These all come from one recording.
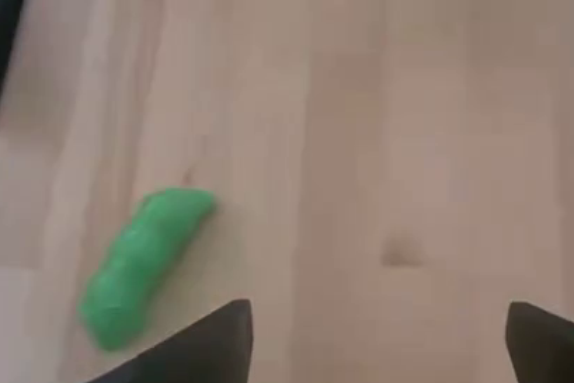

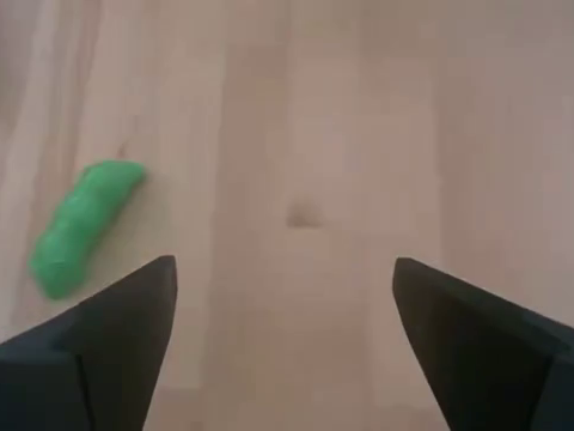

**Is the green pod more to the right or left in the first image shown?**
Left.

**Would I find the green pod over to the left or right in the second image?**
Left.

